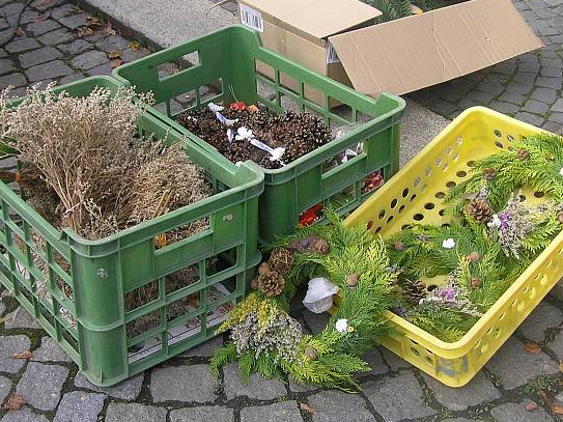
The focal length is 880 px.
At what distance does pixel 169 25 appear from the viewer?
4714mm

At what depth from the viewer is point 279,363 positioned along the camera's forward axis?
109 inches

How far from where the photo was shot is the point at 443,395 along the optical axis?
2.73 m

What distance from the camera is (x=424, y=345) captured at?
8.65ft

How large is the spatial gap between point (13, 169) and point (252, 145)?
3.30ft

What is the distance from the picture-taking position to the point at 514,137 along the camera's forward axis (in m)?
3.50

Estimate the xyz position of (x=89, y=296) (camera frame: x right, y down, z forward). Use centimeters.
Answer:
(-54, 24, 249)

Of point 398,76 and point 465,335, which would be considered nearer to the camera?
point 465,335

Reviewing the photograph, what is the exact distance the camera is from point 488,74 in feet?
14.2

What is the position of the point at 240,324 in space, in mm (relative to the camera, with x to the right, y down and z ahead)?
(-132, 360, 2820)

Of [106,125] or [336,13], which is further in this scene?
[336,13]

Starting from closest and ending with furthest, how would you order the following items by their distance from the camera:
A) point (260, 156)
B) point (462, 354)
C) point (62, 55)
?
1. point (462, 354)
2. point (260, 156)
3. point (62, 55)

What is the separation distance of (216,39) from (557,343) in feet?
6.01

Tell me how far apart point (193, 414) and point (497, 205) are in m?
1.39

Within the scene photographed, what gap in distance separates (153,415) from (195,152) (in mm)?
864

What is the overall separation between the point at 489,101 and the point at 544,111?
0.26m

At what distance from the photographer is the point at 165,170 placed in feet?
9.17

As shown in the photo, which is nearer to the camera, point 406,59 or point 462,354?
point 462,354

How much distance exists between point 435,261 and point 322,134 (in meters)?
0.65

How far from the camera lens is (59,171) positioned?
2793 millimetres

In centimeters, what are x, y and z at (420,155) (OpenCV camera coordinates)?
(53, -21, 333)

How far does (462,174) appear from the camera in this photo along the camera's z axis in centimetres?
352

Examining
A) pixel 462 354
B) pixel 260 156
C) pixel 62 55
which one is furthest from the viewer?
pixel 62 55
